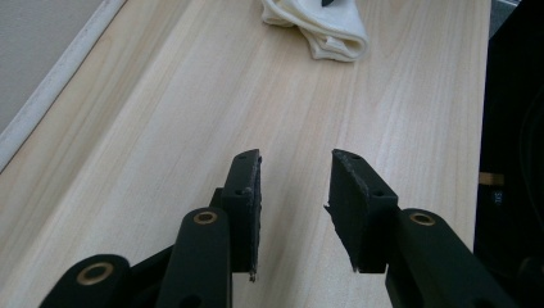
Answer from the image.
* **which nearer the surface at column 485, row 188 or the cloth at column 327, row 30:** cloth at column 327, row 30
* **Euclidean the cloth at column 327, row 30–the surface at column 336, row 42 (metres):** 0.01
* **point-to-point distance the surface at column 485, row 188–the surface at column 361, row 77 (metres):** 0.19
